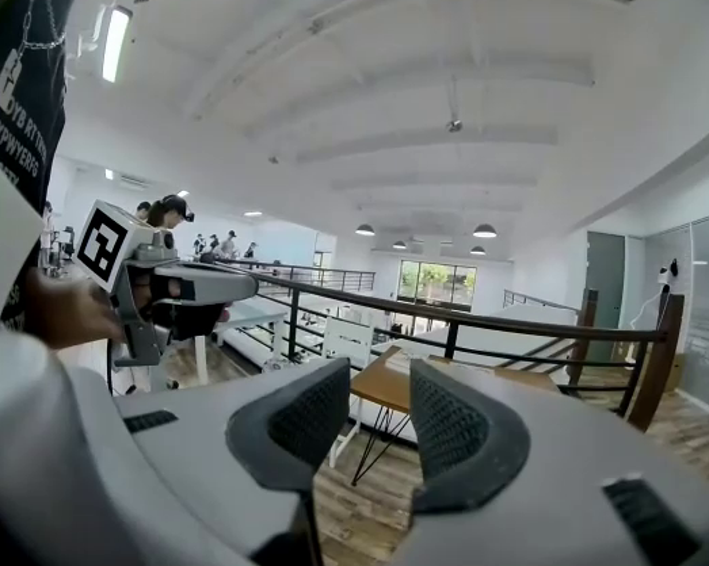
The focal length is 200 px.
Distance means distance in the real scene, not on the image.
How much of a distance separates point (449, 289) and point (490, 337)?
4631 millimetres

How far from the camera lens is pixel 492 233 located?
3851 millimetres

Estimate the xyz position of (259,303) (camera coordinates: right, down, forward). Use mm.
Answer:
(-964, 223, 2011)

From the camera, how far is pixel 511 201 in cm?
453.8

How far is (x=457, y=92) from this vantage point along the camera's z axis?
1.935 metres

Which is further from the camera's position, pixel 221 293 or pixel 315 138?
pixel 315 138

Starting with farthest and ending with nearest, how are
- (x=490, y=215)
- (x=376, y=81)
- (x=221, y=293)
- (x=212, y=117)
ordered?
(x=490, y=215) > (x=212, y=117) > (x=376, y=81) > (x=221, y=293)

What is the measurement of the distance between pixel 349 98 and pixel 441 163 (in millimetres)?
2659

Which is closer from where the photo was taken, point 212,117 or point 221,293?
point 221,293

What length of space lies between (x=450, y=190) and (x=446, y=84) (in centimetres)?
355.7

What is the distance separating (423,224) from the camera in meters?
6.449

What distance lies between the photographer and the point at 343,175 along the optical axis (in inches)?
213.74

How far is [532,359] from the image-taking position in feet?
3.342

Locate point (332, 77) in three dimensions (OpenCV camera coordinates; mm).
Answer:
(-385, -2872, 2069)

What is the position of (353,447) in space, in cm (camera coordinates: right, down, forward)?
(-3.4, 123.1, 132.7)

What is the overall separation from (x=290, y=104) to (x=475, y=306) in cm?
765.4

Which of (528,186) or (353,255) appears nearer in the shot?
(528,186)

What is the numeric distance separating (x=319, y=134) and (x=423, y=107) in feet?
7.435

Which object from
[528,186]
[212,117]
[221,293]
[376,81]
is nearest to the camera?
[221,293]

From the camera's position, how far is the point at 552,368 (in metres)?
1.912

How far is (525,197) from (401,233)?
4028mm

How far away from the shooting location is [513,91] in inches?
61.00

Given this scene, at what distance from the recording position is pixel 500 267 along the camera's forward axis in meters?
6.058
